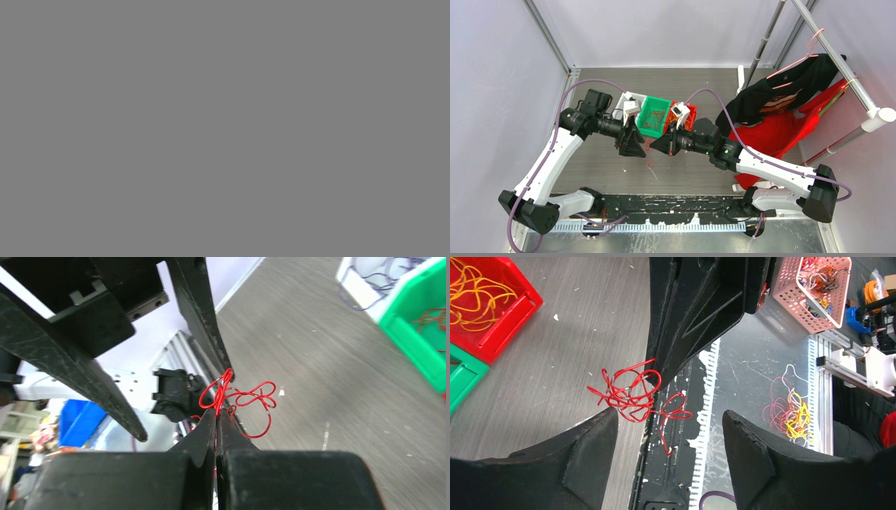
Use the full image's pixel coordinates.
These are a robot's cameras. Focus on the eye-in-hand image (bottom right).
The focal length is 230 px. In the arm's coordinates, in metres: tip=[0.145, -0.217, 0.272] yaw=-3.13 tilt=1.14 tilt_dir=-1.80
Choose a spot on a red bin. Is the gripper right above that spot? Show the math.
Red bin: at (502, 320)
Spot straight below the gripper: (600, 424)
Error right in the image: about -0.141 m
Error up in the image: about 0.131 m
Image right, in the arm's axes = (cos(yaw), sin(yaw)) = (cos(-3.13), sin(-3.13)) = (-1.000, -0.012)
Image up, in the arm's axes = (-sin(yaw), cos(yaw)) = (0.012, -1.000)
Move = error right * image right + error up * image up = -0.141 * (-1.000, -0.012) + 0.131 * (0.012, -1.000) = (0.143, -0.129) m
Target = tip + move = (0.145, -0.217) + (0.143, -0.129) = (0.288, -0.346) m
Length of the move = sqrt(0.143^2 + (-0.129)^2) = 0.193 m
Lined up (within 0.02 m)? 0.193 >= 0.02, so no
